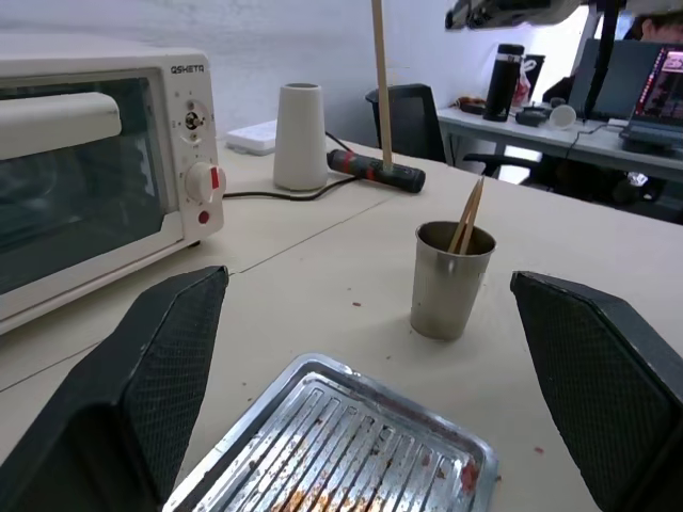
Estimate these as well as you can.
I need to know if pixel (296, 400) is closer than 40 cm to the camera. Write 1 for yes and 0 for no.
1
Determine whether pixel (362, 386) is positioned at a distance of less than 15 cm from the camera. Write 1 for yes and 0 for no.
0
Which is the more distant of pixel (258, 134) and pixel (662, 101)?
For pixel (258, 134) versus pixel (662, 101), the deeper object is pixel (662, 101).
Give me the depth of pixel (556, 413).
Seen from the camera, pixel (556, 413) lies at a depth of 8.3 cm.
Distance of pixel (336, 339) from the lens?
The distance between the lens and pixel (336, 339) is 34.0 cm.
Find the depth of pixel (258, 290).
The z-distance from the camera to pixel (258, 290) is 39.5 cm.
